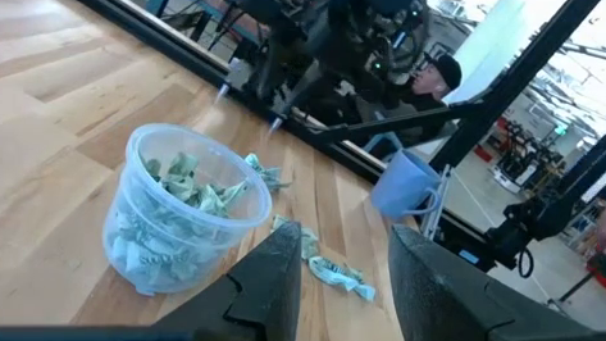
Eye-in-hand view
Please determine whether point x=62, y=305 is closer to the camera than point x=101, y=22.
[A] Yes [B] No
[A] Yes
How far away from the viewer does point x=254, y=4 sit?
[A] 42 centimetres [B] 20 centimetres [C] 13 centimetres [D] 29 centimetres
[A] 42 centimetres
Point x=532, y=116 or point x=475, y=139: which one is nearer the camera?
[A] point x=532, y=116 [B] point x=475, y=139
[B] point x=475, y=139
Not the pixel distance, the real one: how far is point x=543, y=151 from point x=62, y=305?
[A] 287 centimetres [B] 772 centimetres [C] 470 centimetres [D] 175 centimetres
[C] 470 centimetres
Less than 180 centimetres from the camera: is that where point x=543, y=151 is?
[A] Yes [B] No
[B] No
